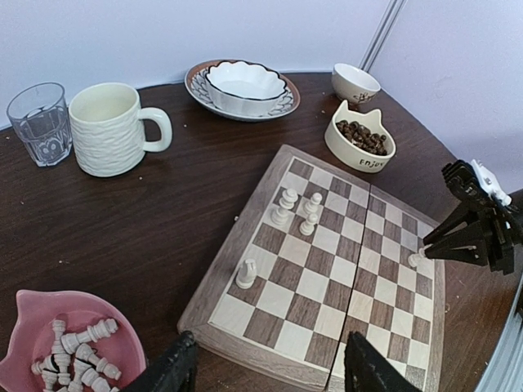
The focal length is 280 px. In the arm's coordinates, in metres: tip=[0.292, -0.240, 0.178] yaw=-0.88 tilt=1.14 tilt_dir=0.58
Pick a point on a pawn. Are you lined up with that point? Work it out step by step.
Pawn: at (307, 224)
Where the gripper would land, going straight down: (227, 375)
Gap right in the image ~ 0.072 m
Gap up in the image ~ 0.159 m
Image right, in the arm's axes = (cos(yaw), sin(yaw)) = (cos(-0.88), sin(-0.88)) = (0.637, -0.771)
Image up, in the arm's axes = (-sin(yaw), cos(yaw)) = (0.771, 0.637)
Move = gap right * image right + gap up * image up = 0.072 * (0.637, -0.771) + 0.159 * (0.771, 0.637) = (0.168, 0.046) m
Goal = tip + move = (0.292, -0.240) + (0.168, 0.046) = (0.460, -0.194) m
Distance to move = sqrt(0.168**2 + 0.046**2) = 0.174 m
Lined up (within 0.02 m)? 0.174 >= 0.02, so no
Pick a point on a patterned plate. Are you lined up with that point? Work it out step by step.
Patterned plate: at (288, 104)
Where the gripper would land, going straight down: (227, 375)
Gap right in the image ~ 0.057 m
Gap up in the image ~ 0.407 m
Image right, in the arm's axes = (cos(yaw), sin(yaw)) = (cos(-0.88), sin(-0.88)) = (0.637, -0.771)
Image up, in the arm's axes = (-sin(yaw), cos(yaw)) = (0.771, 0.637)
Move = gap right * image right + gap up * image up = 0.057 * (0.637, -0.771) + 0.407 * (0.771, 0.637) = (0.350, 0.215) m
Goal = tip + move = (0.292, -0.240) + (0.350, 0.215) = (0.642, -0.025) m
Distance to move = sqrt(0.350**2 + 0.215**2) = 0.411 m
Lined up (within 0.02 m)? 0.411 >= 0.02, so no
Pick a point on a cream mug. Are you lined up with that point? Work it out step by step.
Cream mug: at (106, 112)
Where the gripper would land, going straight down: (227, 375)
Gap right in the image ~ -0.203 m
Gap up in the image ~ 0.272 m
Image right, in the arm's axes = (cos(yaw), sin(yaw)) = (cos(-0.88), sin(-0.88)) = (0.637, -0.771)
Image up, in the arm's axes = (-sin(yaw), cos(yaw)) = (0.771, 0.637)
Move = gap right * image right + gap up * image up = -0.203 * (0.637, -0.771) + 0.272 * (0.771, 0.637) = (0.080, 0.330) m
Goal = tip + move = (0.292, -0.240) + (0.080, 0.330) = (0.372, 0.090) m
Distance to move = sqrt(0.080**2 + 0.330**2) = 0.340 m
Lined up (within 0.02 m)? 0.340 >= 0.02, so no
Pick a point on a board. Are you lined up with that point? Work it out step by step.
Board: at (328, 283)
Where the gripper would land, going straight down: (227, 375)
Gap right in the image ~ 0.094 m
Gap up in the image ~ 0.095 m
Image right, in the arm's axes = (cos(yaw), sin(yaw)) = (cos(-0.88), sin(-0.88)) = (0.637, -0.771)
Image up, in the arm's axes = (-sin(yaw), cos(yaw)) = (0.771, 0.637)
Move = gap right * image right + gap up * image up = 0.094 * (0.637, -0.771) + 0.095 * (0.771, 0.637) = (0.133, -0.012) m
Goal = tip + move = (0.292, -0.240) + (0.133, -0.012) = (0.425, -0.252) m
Distance to move = sqrt(0.133**2 + (-0.012)**2) = 0.134 m
Lined up (within 0.02 m)? 0.134 >= 0.02, so no
